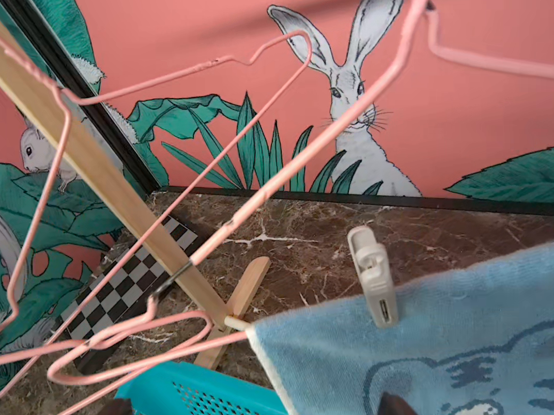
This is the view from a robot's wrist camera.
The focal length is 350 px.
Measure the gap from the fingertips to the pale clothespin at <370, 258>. 9.2 centimetres
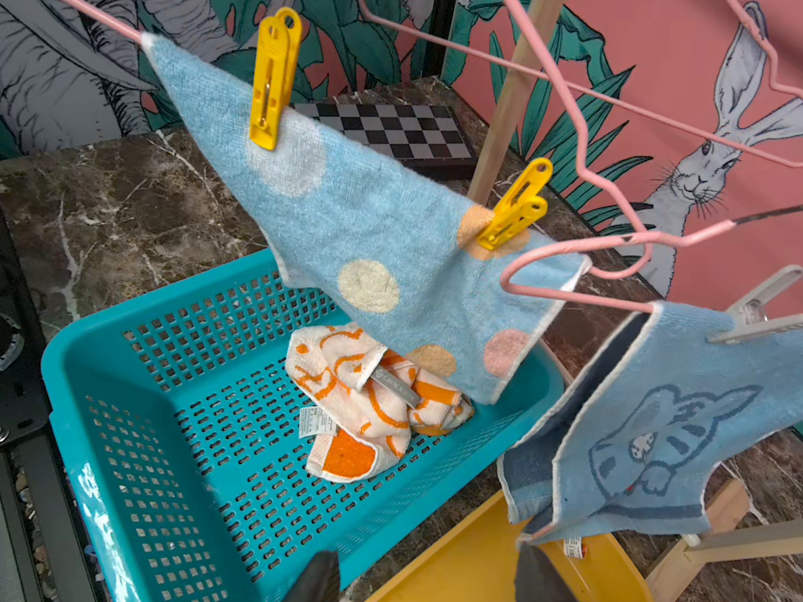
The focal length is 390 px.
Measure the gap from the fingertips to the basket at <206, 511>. 31.8 centimetres
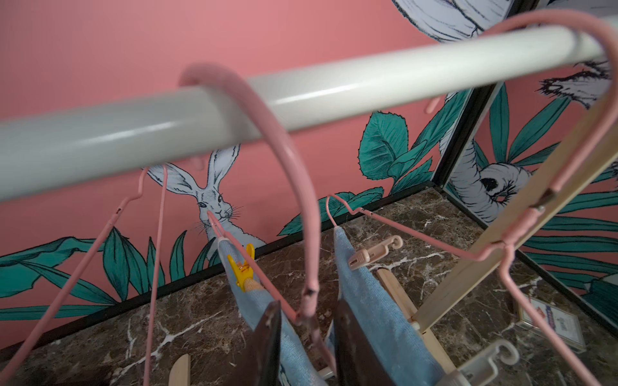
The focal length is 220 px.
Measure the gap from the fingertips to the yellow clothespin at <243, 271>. 15.7 centimetres
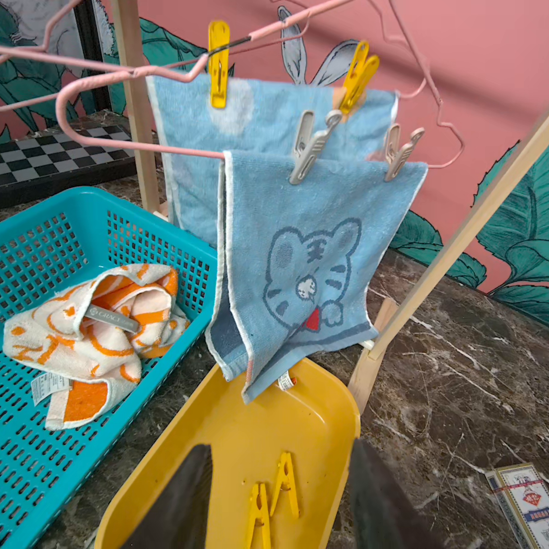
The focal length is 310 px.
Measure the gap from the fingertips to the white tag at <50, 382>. 34.7 centimetres
